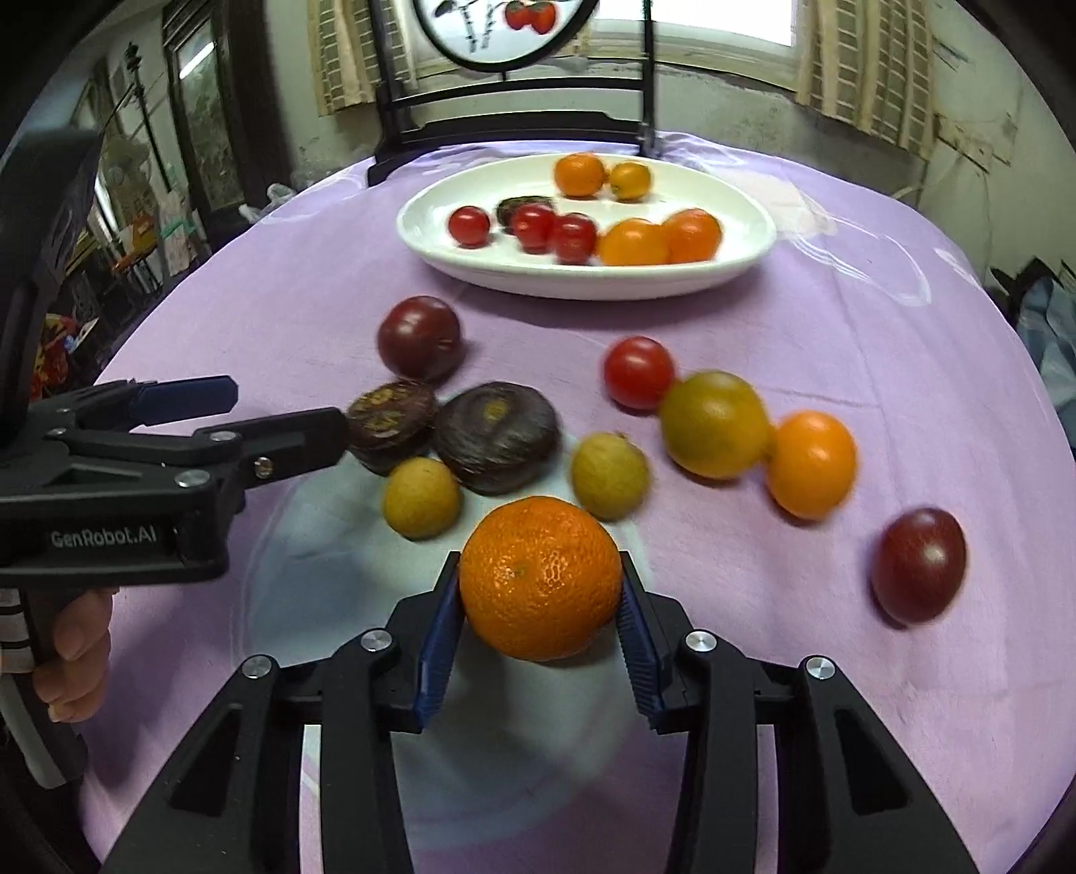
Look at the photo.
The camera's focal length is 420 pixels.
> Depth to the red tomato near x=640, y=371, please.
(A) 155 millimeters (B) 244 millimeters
(A) 155 millimeters
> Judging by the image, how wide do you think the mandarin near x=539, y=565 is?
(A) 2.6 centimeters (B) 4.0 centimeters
(B) 4.0 centimeters
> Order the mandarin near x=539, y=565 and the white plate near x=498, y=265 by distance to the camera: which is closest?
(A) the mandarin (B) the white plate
(A) the mandarin
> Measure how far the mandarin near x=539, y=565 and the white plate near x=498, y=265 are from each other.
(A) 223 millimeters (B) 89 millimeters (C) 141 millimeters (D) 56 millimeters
(C) 141 millimeters
